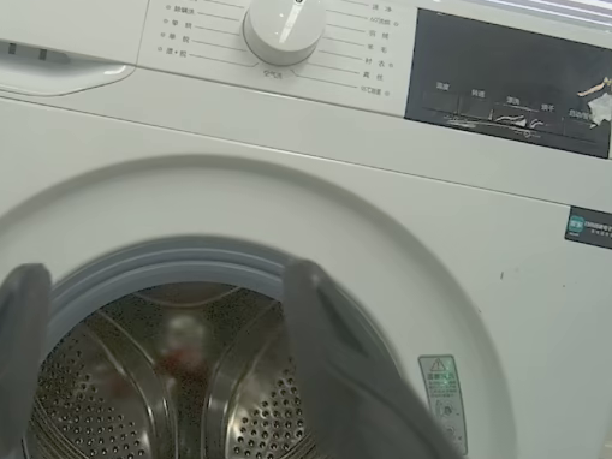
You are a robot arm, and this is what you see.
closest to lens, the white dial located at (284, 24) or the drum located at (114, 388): white dial
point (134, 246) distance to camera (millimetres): 407
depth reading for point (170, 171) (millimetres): 401
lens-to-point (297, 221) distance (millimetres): 430
